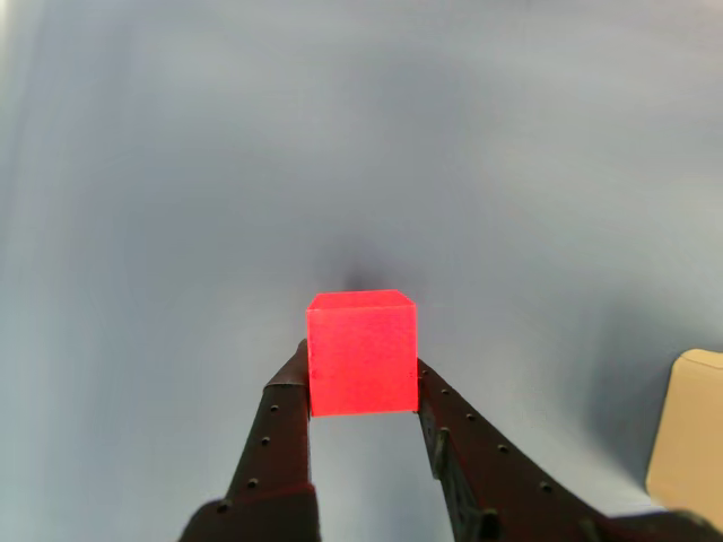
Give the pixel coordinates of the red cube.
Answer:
[363, 352]

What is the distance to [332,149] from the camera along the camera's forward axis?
6.54 inches

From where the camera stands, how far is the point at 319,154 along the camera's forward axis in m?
0.166
